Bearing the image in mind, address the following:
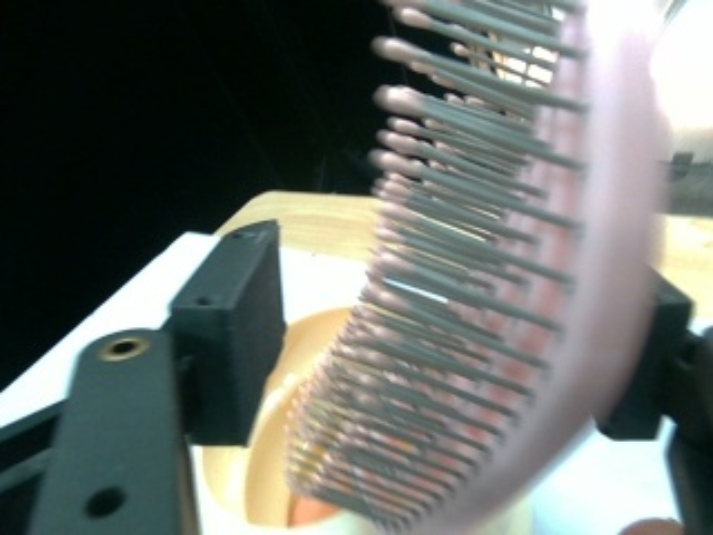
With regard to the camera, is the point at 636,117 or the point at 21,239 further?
the point at 21,239

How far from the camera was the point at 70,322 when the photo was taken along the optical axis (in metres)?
1.06

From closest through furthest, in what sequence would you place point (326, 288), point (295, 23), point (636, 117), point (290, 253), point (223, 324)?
point (636, 117)
point (223, 324)
point (326, 288)
point (290, 253)
point (295, 23)

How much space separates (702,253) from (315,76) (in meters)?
1.11

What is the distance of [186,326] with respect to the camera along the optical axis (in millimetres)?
78

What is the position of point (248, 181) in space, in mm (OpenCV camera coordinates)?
(-283, -227, 1289)

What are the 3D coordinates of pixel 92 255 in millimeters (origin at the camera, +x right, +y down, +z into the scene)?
(-571, -27, 1067)

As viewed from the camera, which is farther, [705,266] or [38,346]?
[38,346]

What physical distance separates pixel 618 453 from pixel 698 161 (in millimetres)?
1479

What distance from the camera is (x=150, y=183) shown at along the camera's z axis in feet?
3.65

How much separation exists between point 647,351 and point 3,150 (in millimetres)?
1130

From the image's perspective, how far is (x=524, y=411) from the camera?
0.225ft

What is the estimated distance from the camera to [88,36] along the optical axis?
0.97m

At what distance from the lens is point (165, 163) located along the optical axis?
1.13m

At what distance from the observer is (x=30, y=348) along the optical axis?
40.40 inches

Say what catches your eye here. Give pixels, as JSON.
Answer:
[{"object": "cup", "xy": [270, 469]}, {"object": "hairbrush", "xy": [504, 277]}]

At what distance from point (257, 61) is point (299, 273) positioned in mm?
961

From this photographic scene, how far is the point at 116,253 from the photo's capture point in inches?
43.27
